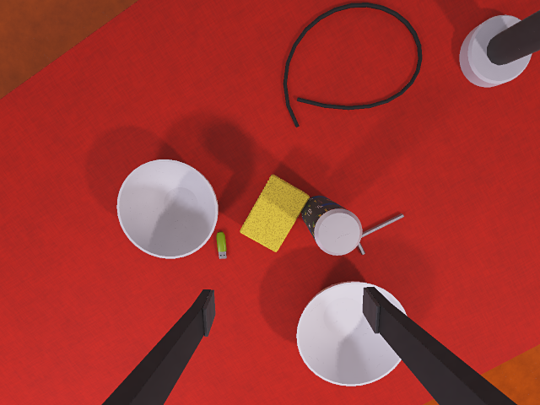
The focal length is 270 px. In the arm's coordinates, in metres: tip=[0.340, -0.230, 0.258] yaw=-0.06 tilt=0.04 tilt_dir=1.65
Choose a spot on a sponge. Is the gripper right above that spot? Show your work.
Sponge: pixel (274, 213)
Going straight down, the gripper lands at: (278, 221)
Offset right in the image ≈ -0.006 m
Offset up in the image ≈ 0.012 m
Image right, in the arm's axes = (cos(yaw), sin(yaw)) = (cos(-0.06), sin(-0.06)) = (0.998, -0.060)
Image up, in the arm's axes = (-sin(yaw), cos(yaw)) = (0.060, 0.998)
Move = offset right × image right + offset up × image up = -0.006 × (0.998, -0.060) + 0.012 × (0.060, 0.998) = (-0.005, 0.012) m
Goal = tip + move = (0.340, -0.230) + (-0.005, 0.012) = (0.335, -0.218) m
Length of the move = √((-0.005)² + 0.012²) = 0.013 m
Lined up (within 0.02 m)? 0.013 < 0.02, so yes
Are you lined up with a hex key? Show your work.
Hex key: pixel (378, 228)
Going straight down, the gripper lands at: (278, 221)
Offset right in the image ≈ 0.158 m
Offset up in the image ≈ -0.022 m
Image right, in the arm's axes = (cos(yaw), sin(yaw)) = (cos(-0.06), sin(-0.06)) = (0.998, -0.060)
Image up, in the arm's axes = (-sin(yaw), cos(yaw)) = (0.060, 0.998)
Move = offset right × image right + offset up × image up = 0.158 × (0.998, -0.060) + (-0.022) × (0.060, 0.998) = (0.156, -0.031) m
Goal = tip + move = (0.340, -0.230) + (0.156, -0.031) = (0.496, -0.261) m
Length of the move = √(0.156² + (-0.031)²) = 0.159 m
Lined up (within 0.02 m)? 0.159 ≥ 0.02, so no
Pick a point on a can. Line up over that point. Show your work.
Can: pixel (332, 225)
Going straight down, the gripper lands at: (278, 221)
Offset right in the image ≈ 0.055 m
Offset up in the image ≈ 0.013 m
Image right, in the arm's axes = (cos(yaw), sin(yaw)) = (cos(-0.06), sin(-0.06)) = (0.998, -0.060)
Image up, in the arm's axes = (-sin(yaw), cos(yaw)) = (0.060, 0.998)
Move = offset right × image right + offset up × image up = 0.055 × (0.998, -0.060) + 0.013 × (0.060, 0.998) = (0.056, 0.010) m
Goal = tip + move = (0.340, -0.230) + (0.056, 0.010) = (0.396, -0.220) m
Length of the move = √(0.056² + 0.010²) = 0.057 m
Lined up before the move (within 0.02 m)? 0.057 ≥ 0.02, so no
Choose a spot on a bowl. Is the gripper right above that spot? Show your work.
Bowl: pixel (167, 208)
Going straight down, the gripper lands at: (278, 221)
Offset right in the image ≈ -0.173 m
Offset up in the image ≈ 0.015 m
Image right, in the arm's axes = (cos(yaw), sin(yaw)) = (cos(-0.06), sin(-0.06)) = (0.998, -0.060)
Image up, in the arm's axes = (-sin(yaw), cos(yaw)) = (0.060, 0.998)
Move = offset right × image right + offset up × image up = -0.173 × (0.998, -0.060) + 0.015 × (0.060, 0.998) = (-0.172, 0.025) m
Goal = tip + move = (0.340, -0.230) + (-0.172, 0.025) = (0.168, -0.205) m
Length of the move = √((-0.172)² + 0.025²) = 0.174 m
Lined up (within 0.02 m)? 0.174 ≥ 0.02, so no
